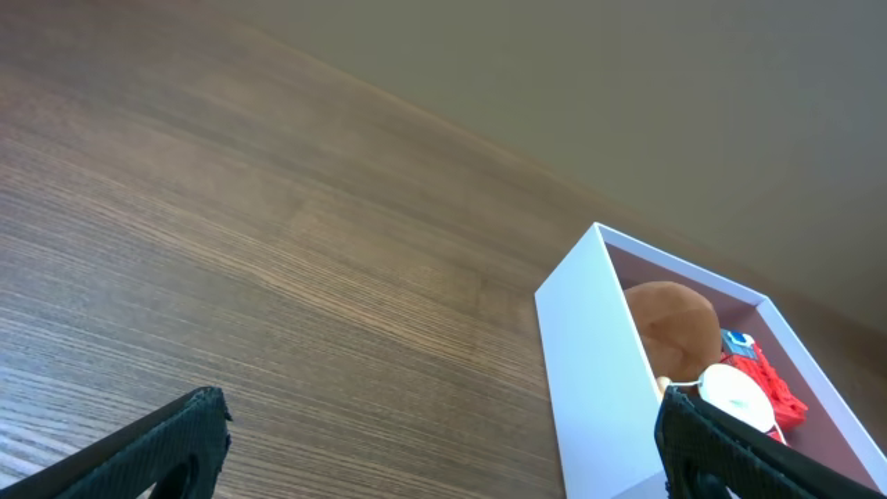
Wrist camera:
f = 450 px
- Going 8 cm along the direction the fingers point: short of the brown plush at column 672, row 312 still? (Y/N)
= Y.
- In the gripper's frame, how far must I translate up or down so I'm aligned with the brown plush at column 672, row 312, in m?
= down by 0.113
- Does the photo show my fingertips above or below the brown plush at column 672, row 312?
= Below.
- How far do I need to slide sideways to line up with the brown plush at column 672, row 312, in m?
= right by 0.168
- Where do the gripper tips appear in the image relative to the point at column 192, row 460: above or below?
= Above.
